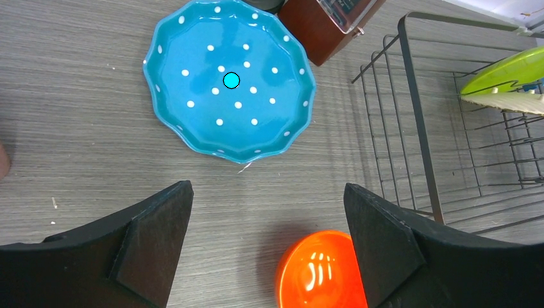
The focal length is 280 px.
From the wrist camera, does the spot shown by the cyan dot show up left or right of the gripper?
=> left
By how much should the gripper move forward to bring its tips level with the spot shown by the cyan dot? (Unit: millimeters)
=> ~195 mm
